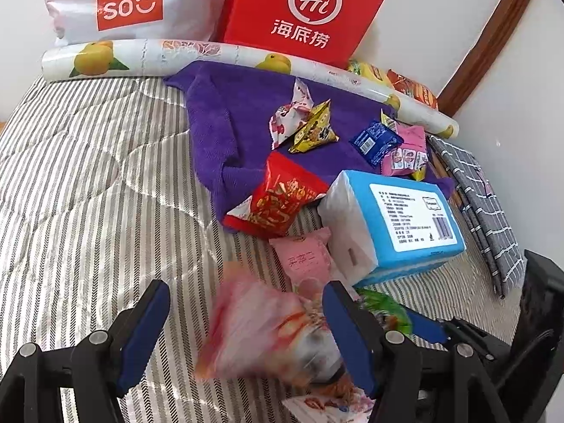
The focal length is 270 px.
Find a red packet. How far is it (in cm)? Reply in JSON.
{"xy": [281, 197], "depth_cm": 18.8}
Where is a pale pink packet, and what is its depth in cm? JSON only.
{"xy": [307, 257], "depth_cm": 19.5}
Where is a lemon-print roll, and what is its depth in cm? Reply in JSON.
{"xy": [165, 55], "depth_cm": 28.1}
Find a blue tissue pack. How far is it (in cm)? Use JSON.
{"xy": [401, 222], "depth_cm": 19.3}
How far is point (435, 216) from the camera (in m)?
0.215
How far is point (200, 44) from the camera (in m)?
0.289
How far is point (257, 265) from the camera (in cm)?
20.6
